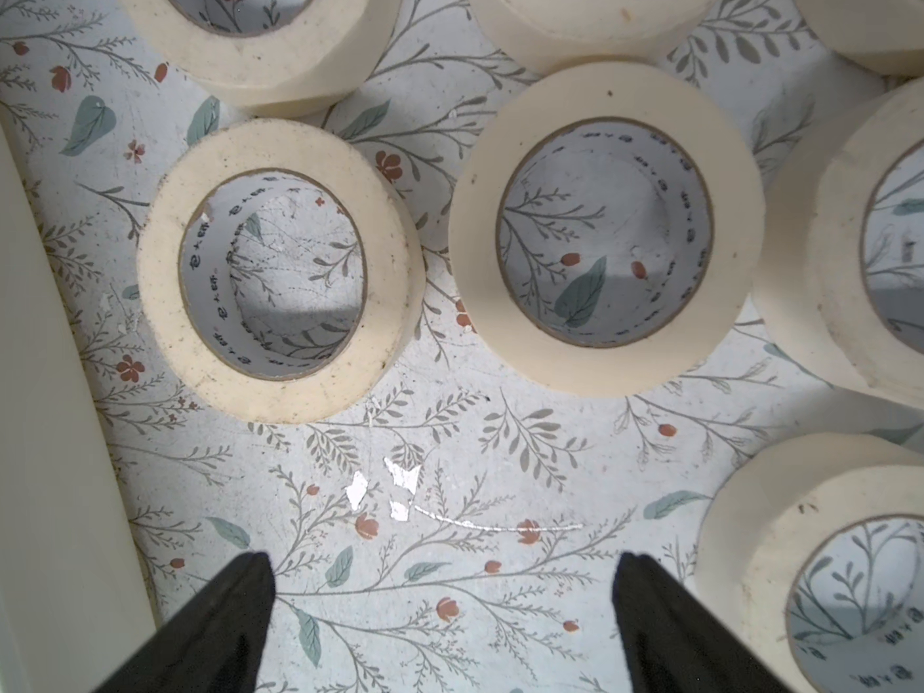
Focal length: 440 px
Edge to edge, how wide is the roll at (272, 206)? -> 4.6 in
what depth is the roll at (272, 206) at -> 8.5 in
